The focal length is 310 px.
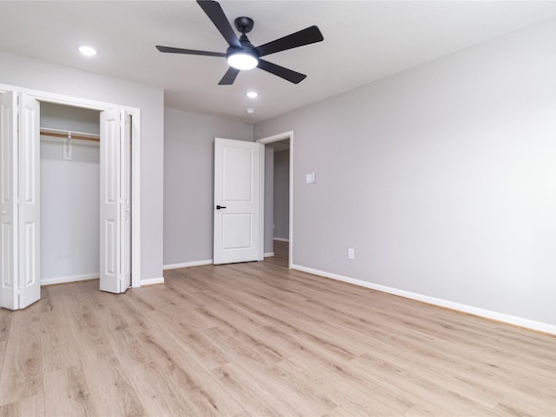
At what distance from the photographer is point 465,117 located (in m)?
3.01

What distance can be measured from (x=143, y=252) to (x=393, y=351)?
3052 millimetres

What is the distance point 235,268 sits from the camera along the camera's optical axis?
16.4 ft

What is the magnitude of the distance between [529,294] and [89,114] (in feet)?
17.2

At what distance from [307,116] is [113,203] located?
296cm

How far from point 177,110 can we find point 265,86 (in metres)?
1.82

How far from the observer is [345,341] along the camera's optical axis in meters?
2.35

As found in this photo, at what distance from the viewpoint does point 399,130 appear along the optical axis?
11.7ft

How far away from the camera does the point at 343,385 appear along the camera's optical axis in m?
1.78

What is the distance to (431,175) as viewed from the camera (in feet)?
10.7

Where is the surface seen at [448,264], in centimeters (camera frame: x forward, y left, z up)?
(312, -170, -56)

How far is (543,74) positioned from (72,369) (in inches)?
161

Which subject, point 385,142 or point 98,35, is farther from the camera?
point 385,142

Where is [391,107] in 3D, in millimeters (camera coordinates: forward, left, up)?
(3635, -1324, 1177)

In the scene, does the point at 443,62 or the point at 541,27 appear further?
the point at 443,62

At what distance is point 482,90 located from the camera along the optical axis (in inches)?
114

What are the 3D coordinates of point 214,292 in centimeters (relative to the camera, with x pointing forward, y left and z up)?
(360, 74, -98)

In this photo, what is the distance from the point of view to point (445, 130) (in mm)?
3156

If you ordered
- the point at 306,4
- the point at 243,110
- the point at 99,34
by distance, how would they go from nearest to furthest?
1. the point at 306,4
2. the point at 99,34
3. the point at 243,110

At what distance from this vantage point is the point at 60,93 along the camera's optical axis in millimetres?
3358

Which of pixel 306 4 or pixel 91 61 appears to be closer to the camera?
pixel 306 4

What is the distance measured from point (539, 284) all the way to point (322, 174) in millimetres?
2689

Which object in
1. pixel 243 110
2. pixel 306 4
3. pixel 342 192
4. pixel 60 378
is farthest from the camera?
pixel 243 110
